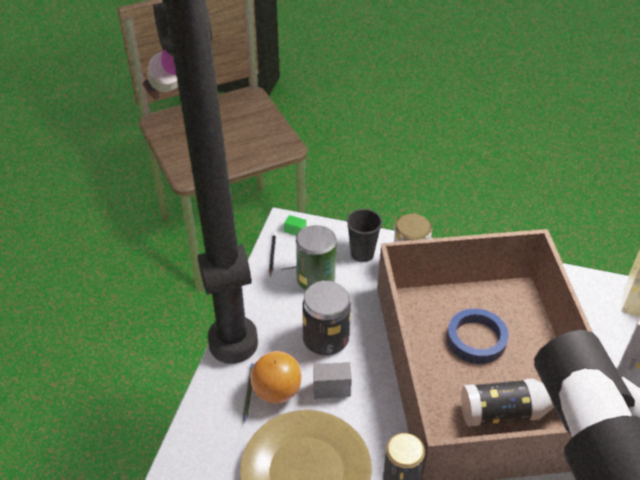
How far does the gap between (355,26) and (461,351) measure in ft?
9.260

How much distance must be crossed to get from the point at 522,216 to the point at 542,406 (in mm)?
1791

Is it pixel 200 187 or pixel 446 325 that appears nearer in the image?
pixel 200 187

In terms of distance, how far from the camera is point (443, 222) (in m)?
2.925

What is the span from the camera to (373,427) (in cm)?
127.1

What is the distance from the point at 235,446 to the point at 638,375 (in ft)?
2.087

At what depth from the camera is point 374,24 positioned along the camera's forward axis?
390.3 centimetres

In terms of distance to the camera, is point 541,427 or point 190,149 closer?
point 190,149

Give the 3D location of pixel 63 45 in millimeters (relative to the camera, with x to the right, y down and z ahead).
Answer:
(-1210, -918, 3766)

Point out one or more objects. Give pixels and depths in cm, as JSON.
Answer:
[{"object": "block", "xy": [294, 224], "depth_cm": 155.6}, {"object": "pen", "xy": [247, 396], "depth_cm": 130.2}]

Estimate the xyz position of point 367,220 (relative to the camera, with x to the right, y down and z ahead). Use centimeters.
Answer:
(9.0, -3.7, 151.3)

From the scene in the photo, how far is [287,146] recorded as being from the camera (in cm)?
250.3

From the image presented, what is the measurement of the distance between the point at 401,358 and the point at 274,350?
0.233 metres

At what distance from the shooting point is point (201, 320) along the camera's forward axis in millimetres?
2600

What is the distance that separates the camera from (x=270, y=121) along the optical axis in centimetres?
259.4

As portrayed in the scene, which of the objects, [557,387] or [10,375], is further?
[10,375]

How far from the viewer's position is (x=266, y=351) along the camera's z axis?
137.6cm

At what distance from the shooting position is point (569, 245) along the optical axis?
284.3cm
